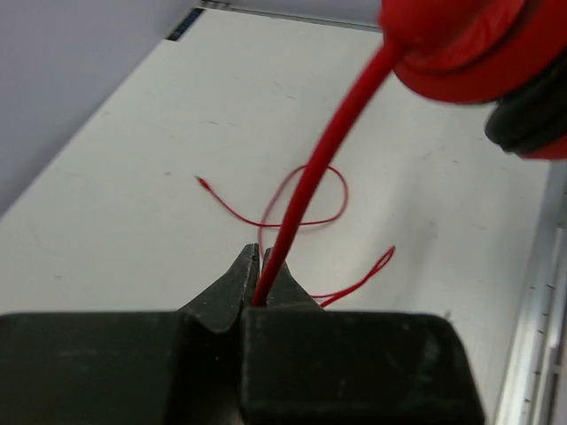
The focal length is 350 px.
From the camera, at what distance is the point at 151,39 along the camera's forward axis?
2.249 feet

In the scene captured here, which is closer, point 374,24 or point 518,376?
point 518,376

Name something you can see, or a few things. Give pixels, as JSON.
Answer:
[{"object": "thin red cable", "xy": [306, 190]}]

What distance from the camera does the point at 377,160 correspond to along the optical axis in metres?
0.477

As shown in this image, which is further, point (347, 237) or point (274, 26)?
point (274, 26)

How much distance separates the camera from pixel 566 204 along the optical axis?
414 millimetres

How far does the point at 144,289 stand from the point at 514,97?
425mm

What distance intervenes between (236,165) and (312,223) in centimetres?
15.2

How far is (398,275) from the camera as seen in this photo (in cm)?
39.9

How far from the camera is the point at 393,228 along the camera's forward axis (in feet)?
1.399

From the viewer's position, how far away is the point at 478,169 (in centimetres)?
44.4

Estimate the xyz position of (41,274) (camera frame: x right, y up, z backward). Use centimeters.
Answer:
(-33.0, -8.2, -48.2)

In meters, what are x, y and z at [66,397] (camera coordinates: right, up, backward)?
(-0.018, -0.016, -0.030)

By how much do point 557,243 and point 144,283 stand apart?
0.498 m

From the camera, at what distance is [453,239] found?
407 millimetres

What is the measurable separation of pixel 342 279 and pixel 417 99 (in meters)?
0.301

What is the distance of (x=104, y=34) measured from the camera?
23.59 inches

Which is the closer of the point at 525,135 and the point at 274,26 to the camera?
the point at 525,135
